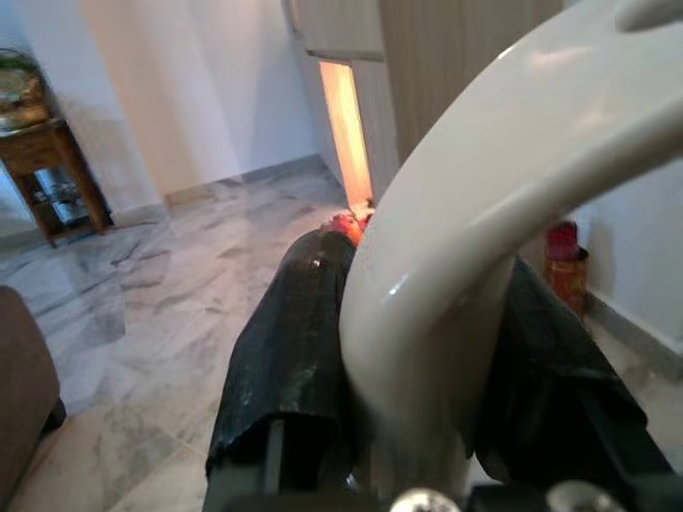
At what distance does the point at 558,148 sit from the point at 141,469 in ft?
4.12

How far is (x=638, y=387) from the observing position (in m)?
0.96

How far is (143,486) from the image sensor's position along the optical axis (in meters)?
1.02

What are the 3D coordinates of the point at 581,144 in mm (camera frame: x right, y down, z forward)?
(34, -15, 61)

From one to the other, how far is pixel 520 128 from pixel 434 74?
1.01 m

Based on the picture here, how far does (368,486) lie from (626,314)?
1180 mm

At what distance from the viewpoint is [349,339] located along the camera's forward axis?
0.06m

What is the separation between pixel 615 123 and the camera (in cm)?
5.9

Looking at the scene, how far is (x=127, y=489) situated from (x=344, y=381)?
121.7 centimetres

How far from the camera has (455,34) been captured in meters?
0.95

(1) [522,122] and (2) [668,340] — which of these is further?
(2) [668,340]

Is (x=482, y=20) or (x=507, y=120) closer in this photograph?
(x=507, y=120)

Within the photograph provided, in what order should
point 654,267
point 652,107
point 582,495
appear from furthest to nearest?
point 654,267 → point 582,495 → point 652,107

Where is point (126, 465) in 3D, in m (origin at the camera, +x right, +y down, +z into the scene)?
(-0.547, 0.536, 1.083)

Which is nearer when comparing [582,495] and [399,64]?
[582,495]

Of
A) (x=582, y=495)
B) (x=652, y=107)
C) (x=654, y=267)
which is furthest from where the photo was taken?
(x=654, y=267)

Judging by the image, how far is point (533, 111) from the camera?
0.07 meters

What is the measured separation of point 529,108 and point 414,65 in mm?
991

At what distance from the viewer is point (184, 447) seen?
3.582ft

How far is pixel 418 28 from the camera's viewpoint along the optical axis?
93.5 centimetres

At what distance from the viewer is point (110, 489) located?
103.4 centimetres

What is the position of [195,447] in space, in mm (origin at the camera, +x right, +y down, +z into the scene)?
(-372, 490, 1083)
